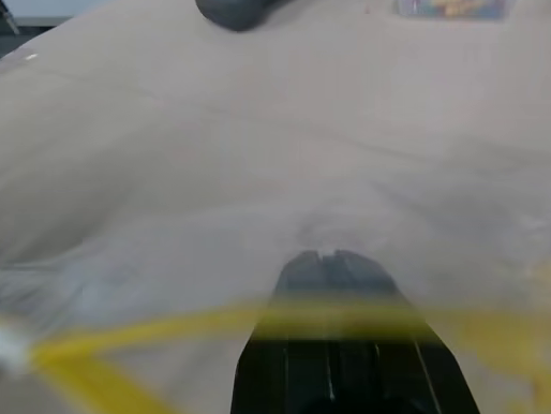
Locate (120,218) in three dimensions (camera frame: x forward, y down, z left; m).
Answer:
(0.243, 0.007, 0.089)

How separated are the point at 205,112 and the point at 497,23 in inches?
9.07

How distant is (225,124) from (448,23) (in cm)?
19.5

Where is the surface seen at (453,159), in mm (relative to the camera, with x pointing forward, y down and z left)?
(220, -25, -94)

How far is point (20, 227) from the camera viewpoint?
264 mm

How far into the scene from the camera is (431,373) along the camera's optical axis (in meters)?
0.061

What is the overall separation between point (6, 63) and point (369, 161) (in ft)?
1.612

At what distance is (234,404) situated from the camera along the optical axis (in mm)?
58

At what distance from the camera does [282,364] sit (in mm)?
62

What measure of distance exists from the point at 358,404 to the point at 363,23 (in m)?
0.364

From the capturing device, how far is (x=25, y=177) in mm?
311

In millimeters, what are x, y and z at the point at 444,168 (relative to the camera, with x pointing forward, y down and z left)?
(215, -20, -87)

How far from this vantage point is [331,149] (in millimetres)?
248

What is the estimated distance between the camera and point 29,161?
327 millimetres

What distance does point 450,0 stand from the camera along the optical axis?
0.347m

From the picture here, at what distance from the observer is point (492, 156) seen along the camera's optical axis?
0.705ft

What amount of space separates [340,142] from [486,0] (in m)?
0.198

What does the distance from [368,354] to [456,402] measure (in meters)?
0.014
